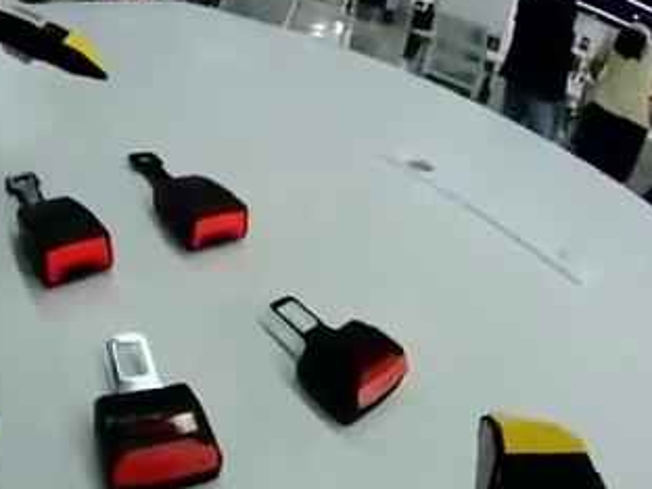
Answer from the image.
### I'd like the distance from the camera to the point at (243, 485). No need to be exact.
19 centimetres

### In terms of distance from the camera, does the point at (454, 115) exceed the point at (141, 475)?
yep

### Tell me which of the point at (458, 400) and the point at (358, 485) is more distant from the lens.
the point at (458, 400)

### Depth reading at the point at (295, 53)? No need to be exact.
105 centimetres

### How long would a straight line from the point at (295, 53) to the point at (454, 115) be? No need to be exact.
42 centimetres

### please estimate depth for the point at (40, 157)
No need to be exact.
38 centimetres

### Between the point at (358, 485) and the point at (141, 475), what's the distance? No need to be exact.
11 centimetres

